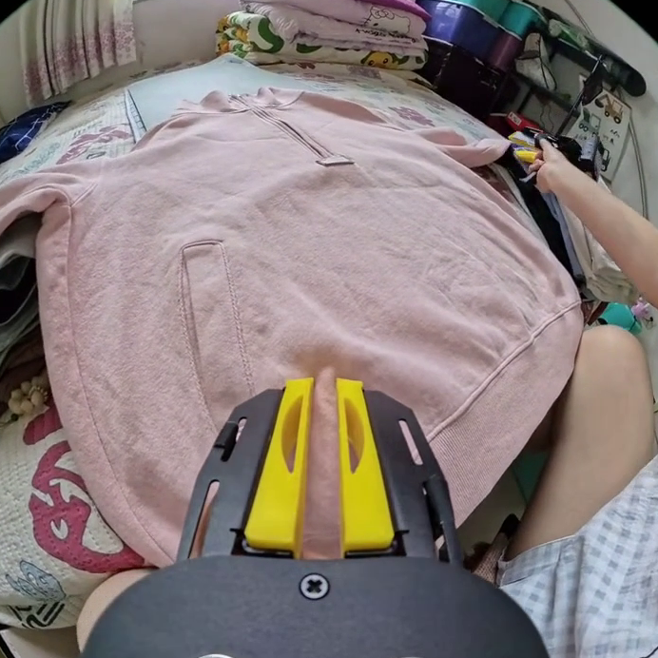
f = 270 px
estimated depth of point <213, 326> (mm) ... 219
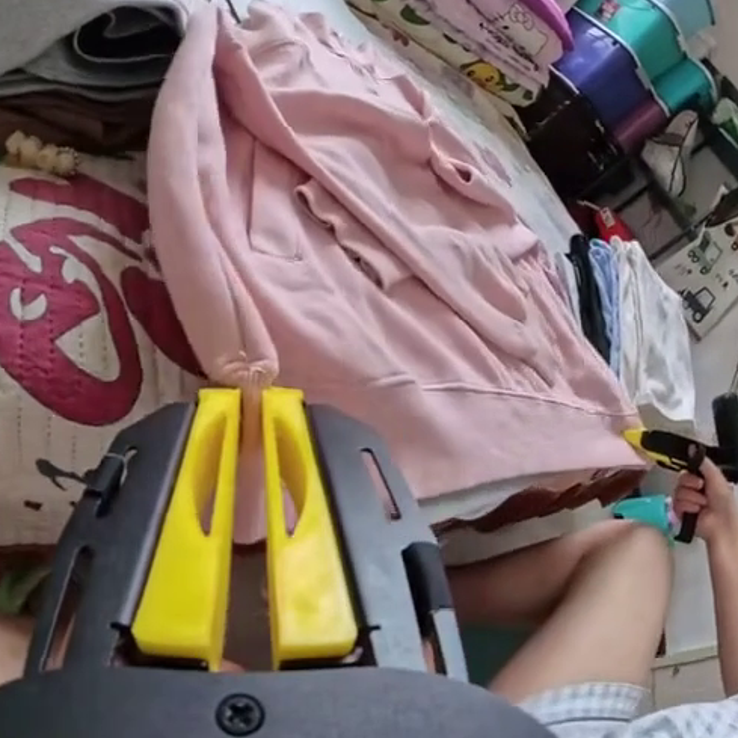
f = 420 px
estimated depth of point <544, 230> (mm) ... 1107
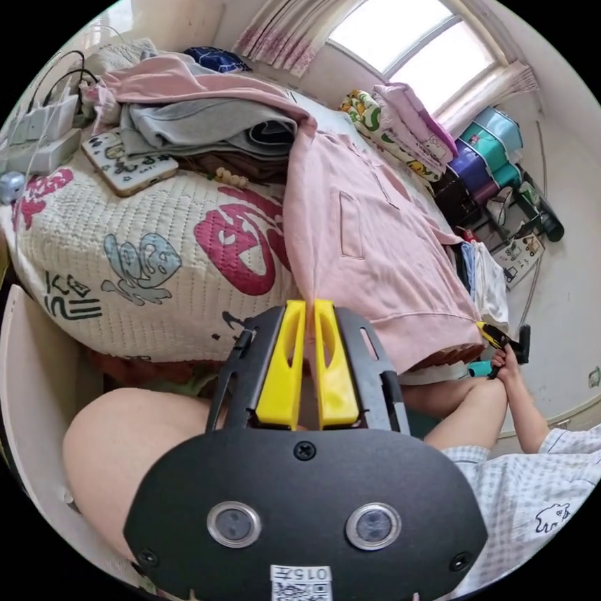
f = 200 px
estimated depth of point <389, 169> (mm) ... 707
